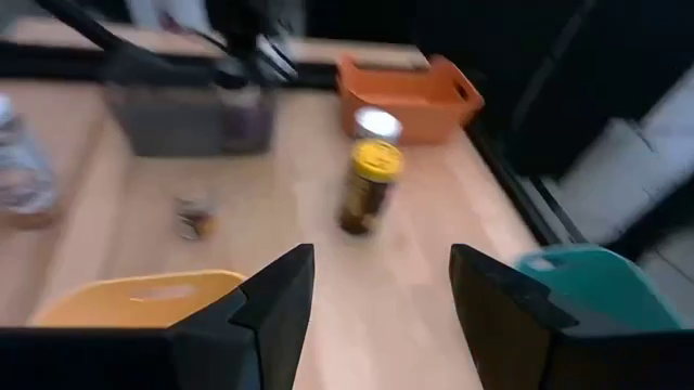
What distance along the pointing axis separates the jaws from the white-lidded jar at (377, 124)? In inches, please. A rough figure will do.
11in

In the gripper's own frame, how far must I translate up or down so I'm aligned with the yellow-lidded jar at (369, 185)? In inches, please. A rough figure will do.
2in down

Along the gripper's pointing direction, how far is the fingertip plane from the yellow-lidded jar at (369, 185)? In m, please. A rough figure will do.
0.23m

